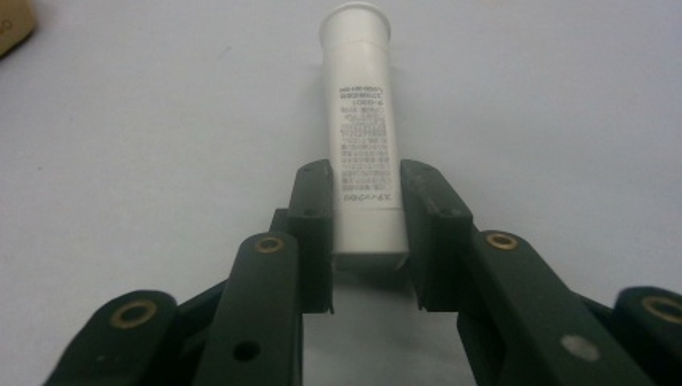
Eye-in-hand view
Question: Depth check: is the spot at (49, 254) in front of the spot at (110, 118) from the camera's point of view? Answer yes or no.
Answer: yes

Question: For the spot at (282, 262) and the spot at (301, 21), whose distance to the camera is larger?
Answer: I think the spot at (301, 21).

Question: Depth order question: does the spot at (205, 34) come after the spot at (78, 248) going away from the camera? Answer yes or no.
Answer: yes

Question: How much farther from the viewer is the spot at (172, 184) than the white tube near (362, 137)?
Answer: About 0.029 meters.

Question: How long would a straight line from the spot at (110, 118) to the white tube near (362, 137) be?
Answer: Looks like 0.104 meters.

